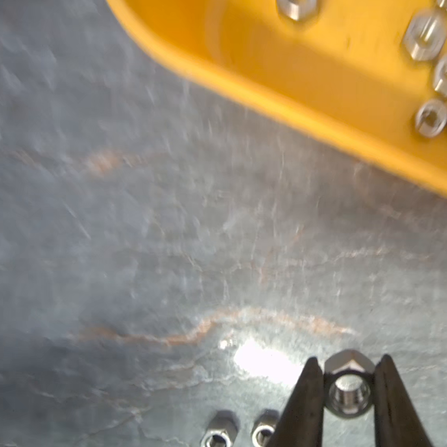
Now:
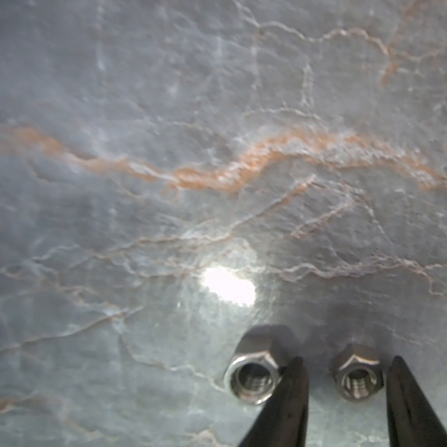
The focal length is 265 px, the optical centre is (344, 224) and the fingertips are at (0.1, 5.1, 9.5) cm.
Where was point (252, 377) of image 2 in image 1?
[216, 442]
